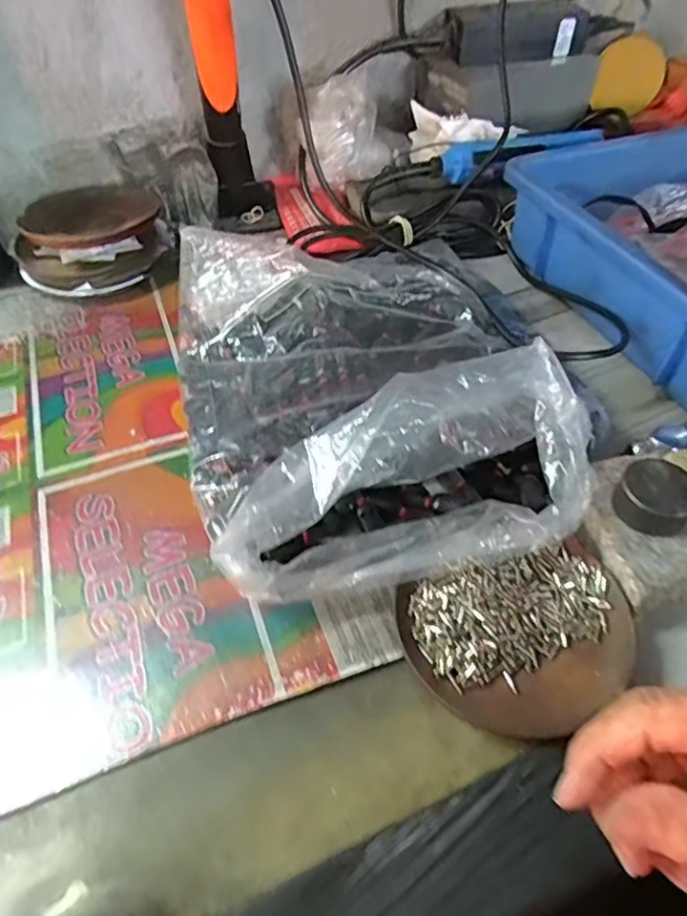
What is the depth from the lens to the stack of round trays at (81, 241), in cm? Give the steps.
Opposite edges: (13, 242), (169, 242)
Real size across the view ≈ 13.9 cm
Size in the image = 169 − 13 = 156 px
Focal length ≈ 580 px
Distance from the camera = focal length × real size / size in the image = 580 × 13.9 / 156 = 51.7 cm
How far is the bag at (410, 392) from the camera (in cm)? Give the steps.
Opposite edges: (184, 413), (591, 416)
Real size across the view ≈ 26.6 cm
Size in the image = √((591 − 184)² + (416 − 413)²) = 407 px
Distance from the camera = focal length × real size / size in the image = 580 × 26.6 / 407 = 37.9 cm
